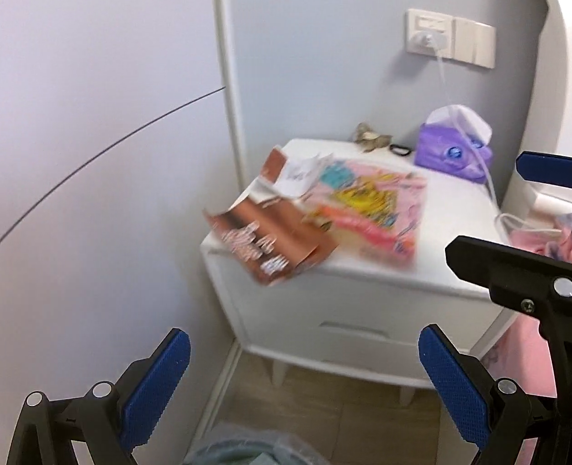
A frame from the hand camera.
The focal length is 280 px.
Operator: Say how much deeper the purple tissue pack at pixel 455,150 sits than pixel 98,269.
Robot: 3.9 in.
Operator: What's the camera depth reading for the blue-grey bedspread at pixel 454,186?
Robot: I can't spot any blue-grey bedspread.
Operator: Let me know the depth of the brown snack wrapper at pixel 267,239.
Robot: 11.6 in.
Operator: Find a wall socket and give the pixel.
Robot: 448,40
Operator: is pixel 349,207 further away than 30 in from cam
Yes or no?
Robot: No.
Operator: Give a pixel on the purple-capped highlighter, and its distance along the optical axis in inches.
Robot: This photo doesn't show any purple-capped highlighter.
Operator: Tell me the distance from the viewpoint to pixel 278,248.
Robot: 11.1 in.
